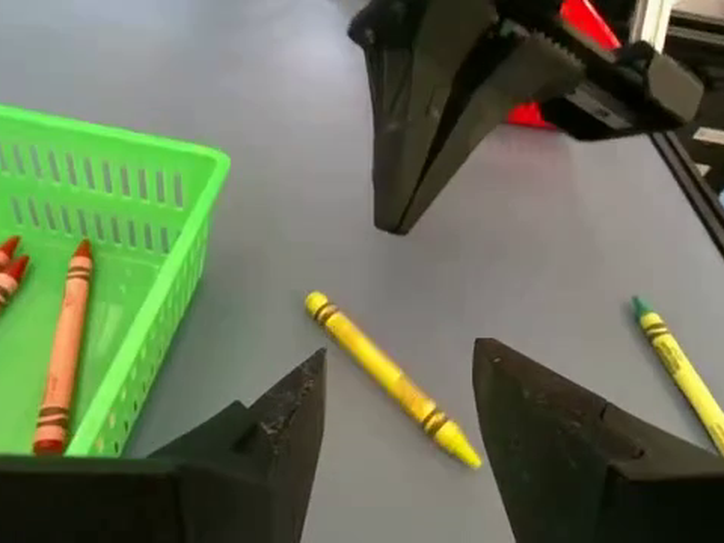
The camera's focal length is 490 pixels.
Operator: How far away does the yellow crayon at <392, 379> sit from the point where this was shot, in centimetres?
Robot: Maybe 19 centimetres.
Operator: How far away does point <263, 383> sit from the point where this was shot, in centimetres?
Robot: Maybe 18 centimetres.
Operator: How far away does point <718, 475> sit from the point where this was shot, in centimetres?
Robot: Maybe 4 centimetres.
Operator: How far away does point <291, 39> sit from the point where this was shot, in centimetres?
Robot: Maybe 37 centimetres.
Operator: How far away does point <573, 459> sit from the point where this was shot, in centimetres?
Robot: Maybe 6 centimetres.
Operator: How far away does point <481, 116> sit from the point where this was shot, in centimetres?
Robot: Maybe 17 centimetres.
